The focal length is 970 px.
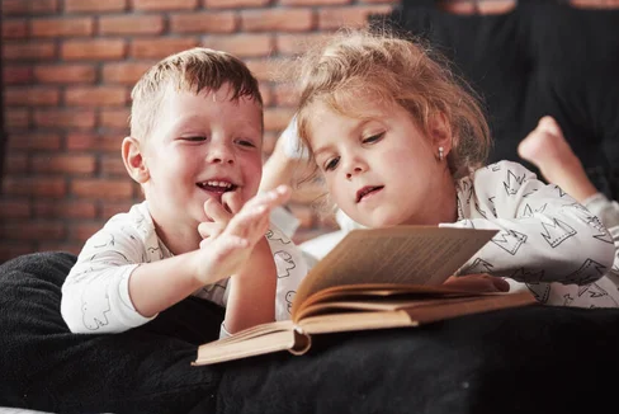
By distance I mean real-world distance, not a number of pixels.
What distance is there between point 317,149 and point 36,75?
7.77 ft

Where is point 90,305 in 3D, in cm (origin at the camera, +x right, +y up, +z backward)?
(-27, -12, -121)

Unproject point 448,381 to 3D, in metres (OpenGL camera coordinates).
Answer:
(0.14, -0.17, -0.96)

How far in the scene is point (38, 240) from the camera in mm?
3662

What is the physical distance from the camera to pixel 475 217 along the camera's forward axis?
1.54 meters

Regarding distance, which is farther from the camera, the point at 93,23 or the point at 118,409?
the point at 93,23

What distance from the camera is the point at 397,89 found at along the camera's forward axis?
1.52m

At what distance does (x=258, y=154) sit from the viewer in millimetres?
1438

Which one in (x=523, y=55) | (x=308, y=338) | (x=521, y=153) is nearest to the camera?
(x=308, y=338)

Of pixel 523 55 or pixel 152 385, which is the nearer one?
pixel 152 385

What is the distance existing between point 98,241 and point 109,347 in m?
0.19

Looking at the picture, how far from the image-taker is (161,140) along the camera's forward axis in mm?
1396

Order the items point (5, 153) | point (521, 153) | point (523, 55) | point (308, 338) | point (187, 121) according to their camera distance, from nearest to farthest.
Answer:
point (308, 338), point (187, 121), point (521, 153), point (523, 55), point (5, 153)

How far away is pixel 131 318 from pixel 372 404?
1.12 feet

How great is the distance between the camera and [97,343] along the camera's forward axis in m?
1.23

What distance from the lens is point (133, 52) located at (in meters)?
3.46

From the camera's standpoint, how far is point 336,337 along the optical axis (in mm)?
1097

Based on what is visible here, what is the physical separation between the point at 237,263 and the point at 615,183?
147 centimetres

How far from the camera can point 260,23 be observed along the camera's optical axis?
329cm

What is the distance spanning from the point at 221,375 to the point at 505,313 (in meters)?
0.35

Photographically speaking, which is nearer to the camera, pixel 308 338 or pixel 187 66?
pixel 308 338

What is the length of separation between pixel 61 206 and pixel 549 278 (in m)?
2.60

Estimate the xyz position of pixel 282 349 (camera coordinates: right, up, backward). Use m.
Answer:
(-0.03, -0.16, -1.11)
